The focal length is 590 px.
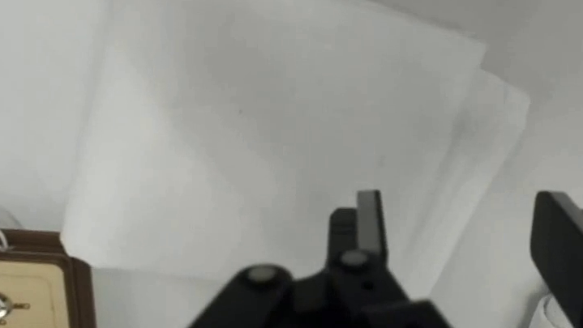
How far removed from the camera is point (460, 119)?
276 millimetres

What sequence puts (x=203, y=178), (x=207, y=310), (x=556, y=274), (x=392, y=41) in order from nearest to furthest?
1. (x=207, y=310)
2. (x=556, y=274)
3. (x=392, y=41)
4. (x=203, y=178)

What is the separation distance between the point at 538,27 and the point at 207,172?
17.0 cm

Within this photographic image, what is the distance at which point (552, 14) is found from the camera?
0.838 ft

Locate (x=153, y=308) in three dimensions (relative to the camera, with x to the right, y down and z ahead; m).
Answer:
(-0.074, 0.078, 0.330)

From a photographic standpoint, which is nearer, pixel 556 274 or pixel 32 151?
pixel 556 274

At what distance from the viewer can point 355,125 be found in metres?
0.277

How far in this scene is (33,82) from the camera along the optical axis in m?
0.286

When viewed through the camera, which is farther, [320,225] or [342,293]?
[320,225]

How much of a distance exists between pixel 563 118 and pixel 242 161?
0.156 m

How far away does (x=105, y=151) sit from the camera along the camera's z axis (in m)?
0.297

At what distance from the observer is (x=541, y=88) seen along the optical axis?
268 mm

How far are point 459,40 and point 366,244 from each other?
15.9cm

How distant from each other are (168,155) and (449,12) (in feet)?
0.487

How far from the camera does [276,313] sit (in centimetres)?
10.9

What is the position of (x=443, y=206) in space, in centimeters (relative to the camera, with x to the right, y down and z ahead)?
(7.6, 2.1, 29.3)

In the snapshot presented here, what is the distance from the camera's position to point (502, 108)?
0.273 m
